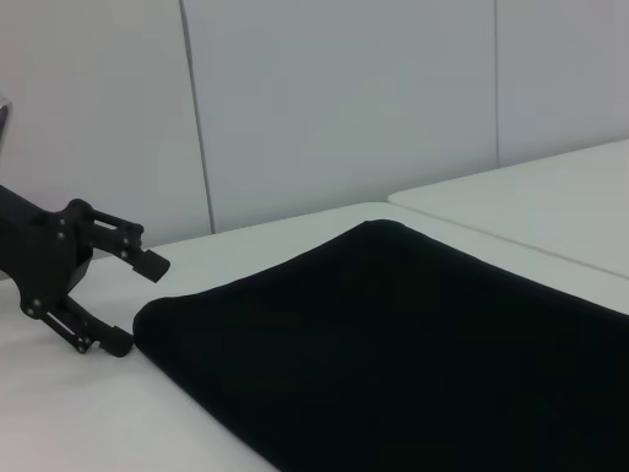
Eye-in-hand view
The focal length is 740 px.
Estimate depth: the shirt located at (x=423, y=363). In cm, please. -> approx. 45 centimetres
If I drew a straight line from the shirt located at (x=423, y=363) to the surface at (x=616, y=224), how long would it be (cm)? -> approx. 33 centimetres
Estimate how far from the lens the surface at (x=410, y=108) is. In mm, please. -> approx. 892 millimetres
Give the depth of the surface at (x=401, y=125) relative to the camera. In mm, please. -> approx. 892 millimetres
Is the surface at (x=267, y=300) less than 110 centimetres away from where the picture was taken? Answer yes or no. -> yes
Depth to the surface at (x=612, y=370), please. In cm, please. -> approx. 43 centimetres
